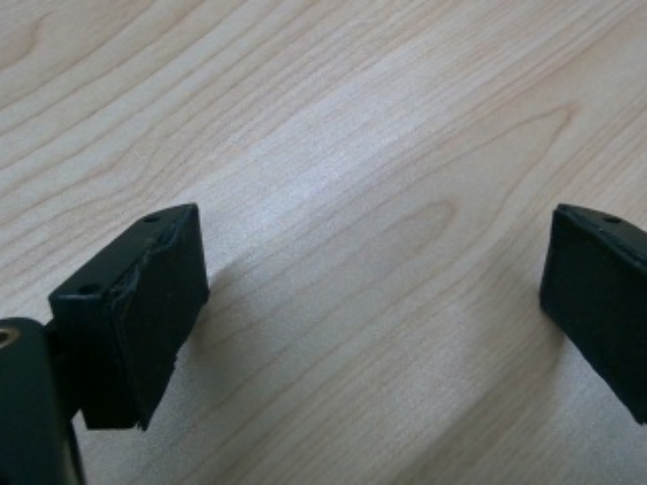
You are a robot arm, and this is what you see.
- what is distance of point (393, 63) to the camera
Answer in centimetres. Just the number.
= 13.0
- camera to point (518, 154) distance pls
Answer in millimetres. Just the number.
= 116
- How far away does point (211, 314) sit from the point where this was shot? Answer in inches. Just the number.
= 4.0
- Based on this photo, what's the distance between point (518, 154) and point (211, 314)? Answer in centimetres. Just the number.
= 8.9
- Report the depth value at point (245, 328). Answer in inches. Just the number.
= 3.9
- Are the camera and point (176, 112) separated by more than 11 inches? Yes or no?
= no
